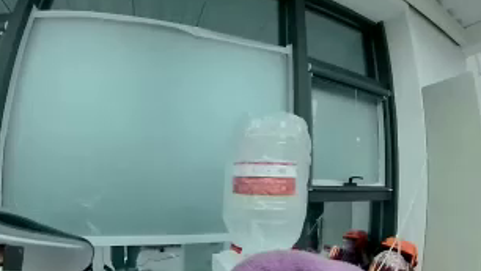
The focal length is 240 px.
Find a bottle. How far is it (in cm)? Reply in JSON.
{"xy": [268, 170], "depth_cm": 67.4}
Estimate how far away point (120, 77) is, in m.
1.12
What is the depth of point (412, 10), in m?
1.65
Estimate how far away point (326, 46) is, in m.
1.73
